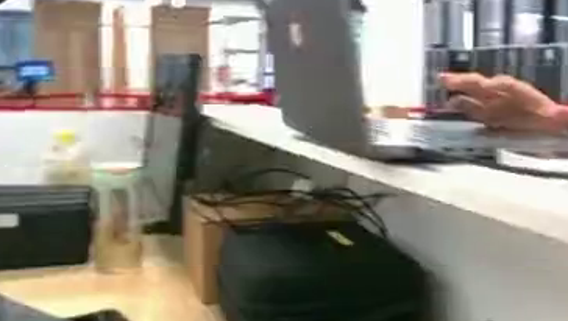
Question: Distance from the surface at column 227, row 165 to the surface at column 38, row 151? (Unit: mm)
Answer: roughly 387mm

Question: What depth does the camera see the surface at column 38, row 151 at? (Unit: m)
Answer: roughly 1.283m

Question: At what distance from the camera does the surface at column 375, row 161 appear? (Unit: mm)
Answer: roughly 542mm

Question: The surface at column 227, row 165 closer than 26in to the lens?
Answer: no

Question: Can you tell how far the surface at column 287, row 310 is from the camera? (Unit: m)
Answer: roughly 0.705m

